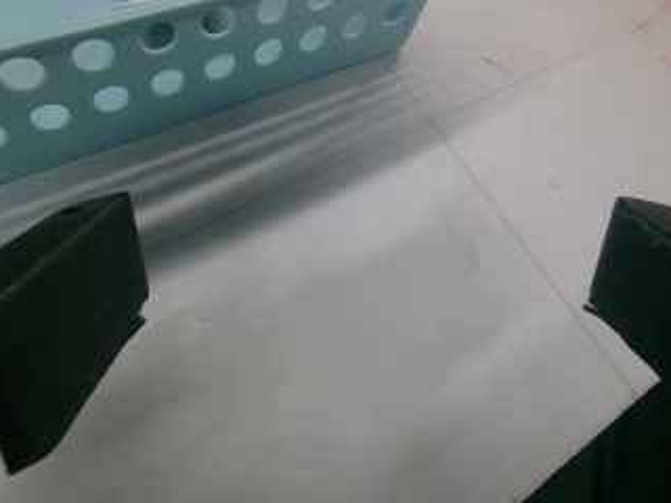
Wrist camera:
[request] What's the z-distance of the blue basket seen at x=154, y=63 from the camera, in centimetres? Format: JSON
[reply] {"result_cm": 10.9}
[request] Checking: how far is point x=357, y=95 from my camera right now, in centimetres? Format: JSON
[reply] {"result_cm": 15.3}
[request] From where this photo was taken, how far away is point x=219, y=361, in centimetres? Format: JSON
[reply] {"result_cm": 11.4}
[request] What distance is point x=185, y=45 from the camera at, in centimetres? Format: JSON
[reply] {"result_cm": 10.8}
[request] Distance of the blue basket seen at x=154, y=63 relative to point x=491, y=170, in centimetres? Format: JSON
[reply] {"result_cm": 10.6}
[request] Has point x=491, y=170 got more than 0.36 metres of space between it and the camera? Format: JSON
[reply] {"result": false}
